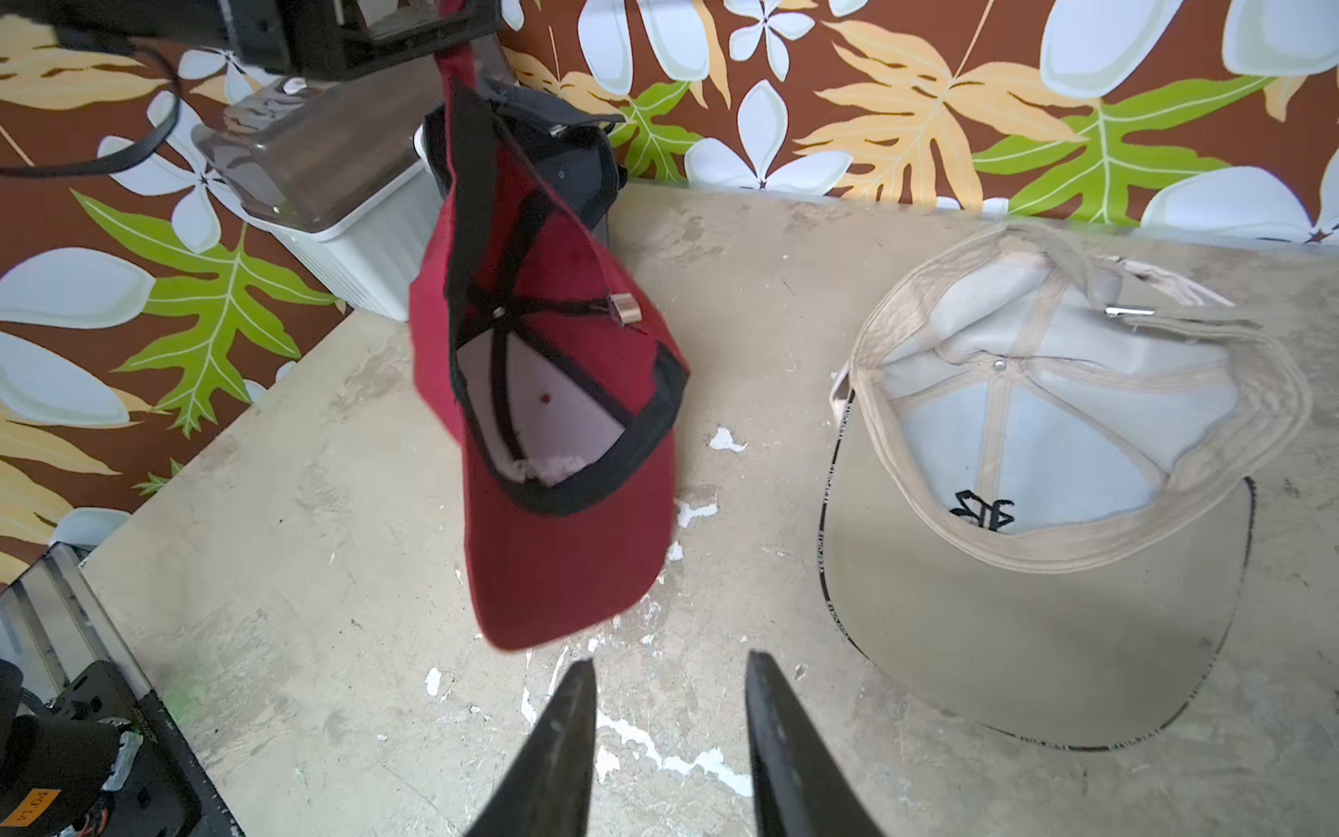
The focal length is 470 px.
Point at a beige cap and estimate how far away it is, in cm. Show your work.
Pixel: (1051, 579)
Endpoints: (957, 713), (1126, 258)
Size in the image = √((1126 - 957)² + (713 - 258)²) = 485 px
Actual size ≈ 26.3 cm
Distance from the camera = focal length · actual size / size in the image = 470 · 26.3 / 485 = 25.5 cm
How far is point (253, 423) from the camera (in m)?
0.55
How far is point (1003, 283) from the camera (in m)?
0.30
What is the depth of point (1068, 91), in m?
0.41
